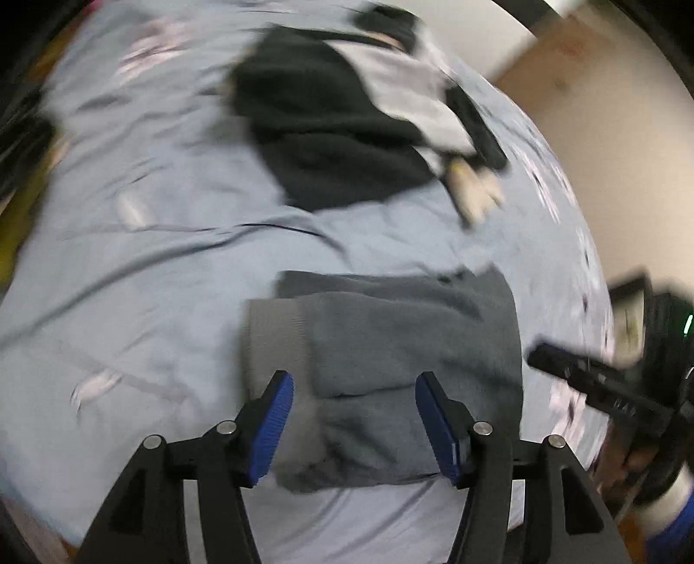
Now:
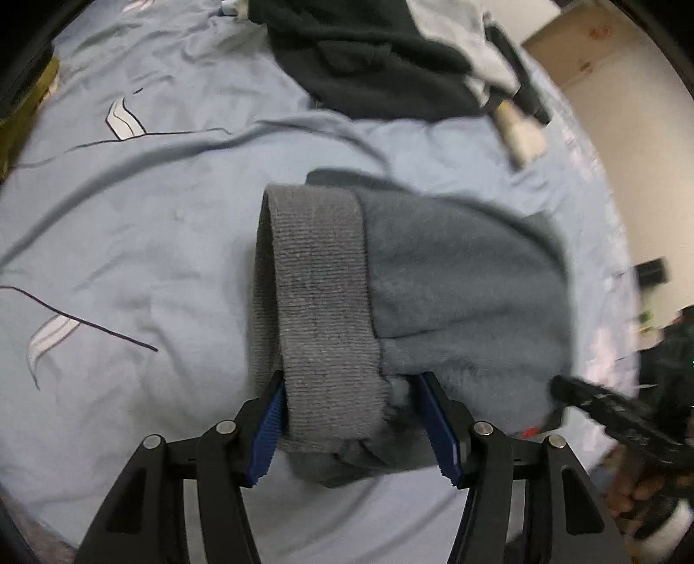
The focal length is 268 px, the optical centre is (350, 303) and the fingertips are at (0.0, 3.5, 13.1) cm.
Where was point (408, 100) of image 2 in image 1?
[367, 183]
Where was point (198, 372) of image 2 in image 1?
[210, 414]
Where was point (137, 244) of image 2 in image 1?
[158, 324]
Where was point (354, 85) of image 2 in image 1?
[319, 175]
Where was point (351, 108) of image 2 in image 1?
[316, 197]
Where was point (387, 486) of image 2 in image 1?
[351, 497]
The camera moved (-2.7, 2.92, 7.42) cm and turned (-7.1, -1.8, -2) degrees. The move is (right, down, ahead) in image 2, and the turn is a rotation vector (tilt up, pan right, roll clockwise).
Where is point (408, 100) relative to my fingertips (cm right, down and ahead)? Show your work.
Same point in image 1: (367, 183)
Lens distortion: too large to triangulate
Depth by eye ≈ 20.6 cm
Right of the camera ≈ 5.9 cm
Down from the camera ≈ -20.3 cm
From the fingertips = (right, down, depth) - fingertips = (5.9, -20.3, 20.6) - (0.0, 3.5, 13.1) = (5.9, -23.8, 7.5) cm
Is that point where the fingertips would close? no
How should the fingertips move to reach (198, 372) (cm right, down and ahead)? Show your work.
Same point in image 1: (210, 414)
Lens distortion: too large to triangulate
Depth by eye ≈ 14.1 cm
Right of the camera ≈ -9.3 cm
Down from the camera ≈ 4.2 cm
From the fingertips = (right, down, depth) - fingertips = (-9.3, 4.2, 14.1) - (0.0, 3.5, 13.1) = (-9.3, 0.7, 1.0) cm
Is that point where the fingertips would close? no
